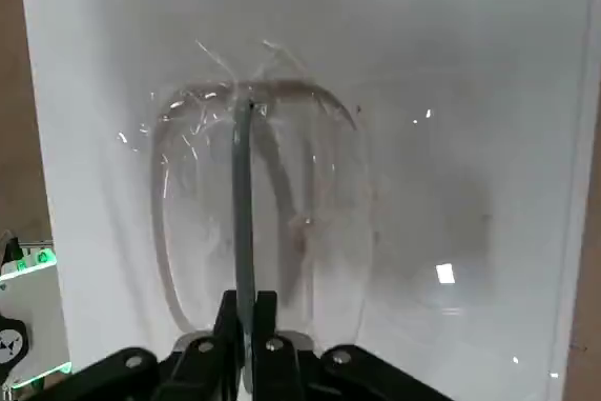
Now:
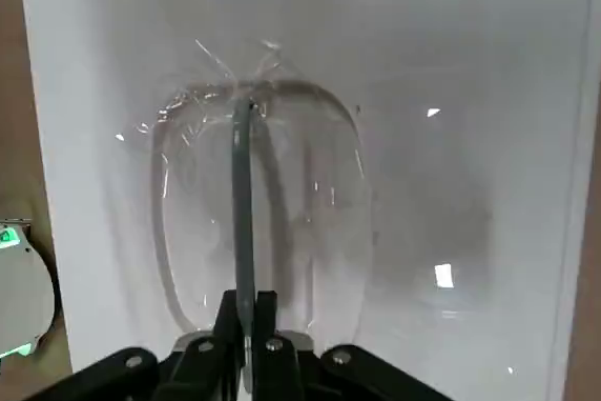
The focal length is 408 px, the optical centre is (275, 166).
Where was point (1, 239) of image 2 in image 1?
[39, 260]
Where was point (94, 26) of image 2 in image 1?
[125, 44]
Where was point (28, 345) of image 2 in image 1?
[69, 363]
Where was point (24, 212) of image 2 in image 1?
hidden
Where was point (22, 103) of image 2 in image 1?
hidden
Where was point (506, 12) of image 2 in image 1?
out of view
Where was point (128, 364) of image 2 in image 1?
on the gripper
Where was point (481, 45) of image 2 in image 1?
[499, 30]
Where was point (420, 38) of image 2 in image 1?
[438, 28]
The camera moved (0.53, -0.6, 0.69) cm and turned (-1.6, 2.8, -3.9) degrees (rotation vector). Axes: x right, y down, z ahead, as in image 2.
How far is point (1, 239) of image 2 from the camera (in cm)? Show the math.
In image 1: (39, 260)
Lens distortion: small
With the camera's turn undone = (39, 260) rotated by (1.6, -2.8, 3.9) degrees = (7, 233)
Parallax in x = 7 − 1 = 6 px, too small to triangulate
Estimated depth ≈ 58.8 cm
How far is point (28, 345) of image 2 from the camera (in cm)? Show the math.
In image 1: (69, 363)
Lens distortion: small
With the camera's turn undone = (69, 363) rotated by (1.6, -2.8, 3.9) degrees = (33, 339)
Parallax in y = 339 − 345 = -6 px, too small to triangulate
Estimated depth ≈ 54.8 cm
